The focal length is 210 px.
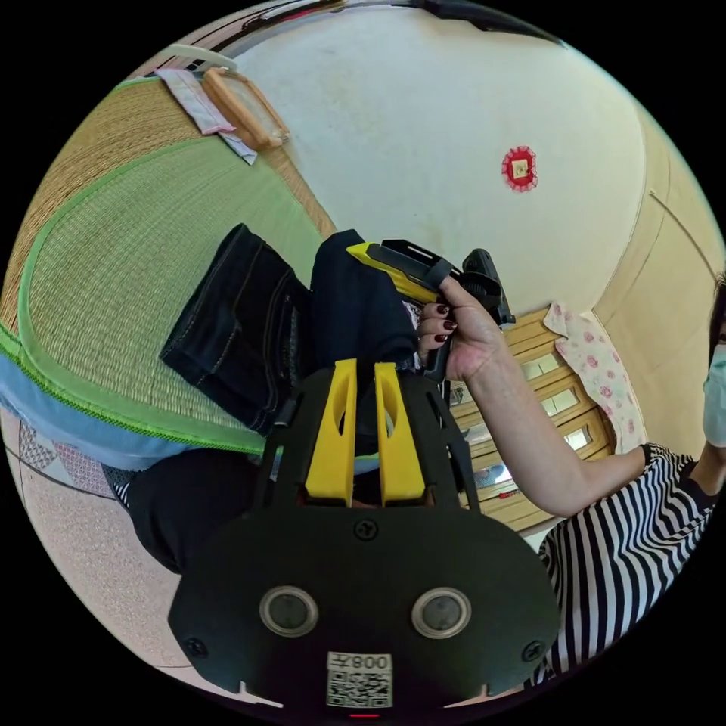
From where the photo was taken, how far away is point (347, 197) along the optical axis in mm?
924

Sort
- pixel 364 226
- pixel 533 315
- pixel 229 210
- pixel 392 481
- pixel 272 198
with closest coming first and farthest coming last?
pixel 392 481 < pixel 229 210 < pixel 272 198 < pixel 364 226 < pixel 533 315

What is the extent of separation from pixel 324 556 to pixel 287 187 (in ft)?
3.119

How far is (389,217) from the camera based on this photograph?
105.9 cm

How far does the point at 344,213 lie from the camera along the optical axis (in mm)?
1009

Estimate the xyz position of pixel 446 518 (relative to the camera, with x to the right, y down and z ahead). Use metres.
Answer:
(0.022, 0.041, 0.048)

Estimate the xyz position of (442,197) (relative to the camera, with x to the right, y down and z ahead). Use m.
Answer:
(0.423, -0.981, 0.934)

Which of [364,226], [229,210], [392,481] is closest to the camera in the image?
[392,481]

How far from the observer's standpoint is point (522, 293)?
5.637 feet

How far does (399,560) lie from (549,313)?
9.164ft

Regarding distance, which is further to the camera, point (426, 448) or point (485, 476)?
point (485, 476)

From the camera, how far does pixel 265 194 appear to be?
0.424 m

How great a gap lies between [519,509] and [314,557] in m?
2.460

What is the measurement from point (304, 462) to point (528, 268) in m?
2.156

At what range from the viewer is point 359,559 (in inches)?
1.60

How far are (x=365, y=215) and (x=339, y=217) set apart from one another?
147mm

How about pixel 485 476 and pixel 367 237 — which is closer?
pixel 367 237

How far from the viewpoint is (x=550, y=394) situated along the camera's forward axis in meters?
1.742

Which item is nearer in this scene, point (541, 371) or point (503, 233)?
point (503, 233)

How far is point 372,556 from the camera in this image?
41mm

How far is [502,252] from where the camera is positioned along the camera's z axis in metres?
1.291

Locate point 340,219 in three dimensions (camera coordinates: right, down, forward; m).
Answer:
(-0.155, -0.855, 1.039)

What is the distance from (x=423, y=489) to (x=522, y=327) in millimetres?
2650
